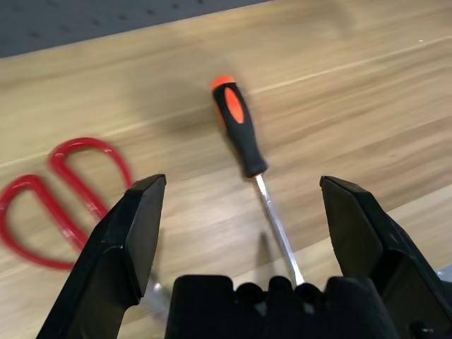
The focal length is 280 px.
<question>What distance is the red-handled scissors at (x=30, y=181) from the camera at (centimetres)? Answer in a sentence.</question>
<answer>The camera is separated from the red-handled scissors at (x=30, y=181) by 19.7cm.</answer>
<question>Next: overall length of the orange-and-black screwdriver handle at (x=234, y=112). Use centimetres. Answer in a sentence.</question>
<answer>End to end, the orange-and-black screwdriver handle at (x=234, y=112) spans about 8.6cm.</answer>
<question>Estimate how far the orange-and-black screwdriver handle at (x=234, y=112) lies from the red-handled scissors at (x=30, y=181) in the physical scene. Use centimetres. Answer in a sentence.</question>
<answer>The real-world distance between the red-handled scissors at (x=30, y=181) and the orange-and-black screwdriver handle at (x=234, y=112) is approximately 15.7cm.</answer>
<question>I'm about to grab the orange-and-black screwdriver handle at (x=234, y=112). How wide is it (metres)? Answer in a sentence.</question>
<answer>To fit around the orange-and-black screwdriver handle at (x=234, y=112), the fingers should spread 0.021m.</answer>
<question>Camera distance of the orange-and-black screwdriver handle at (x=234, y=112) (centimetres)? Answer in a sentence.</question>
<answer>The z-distance from the camera to the orange-and-black screwdriver handle at (x=234, y=112) is 21.8cm.</answer>
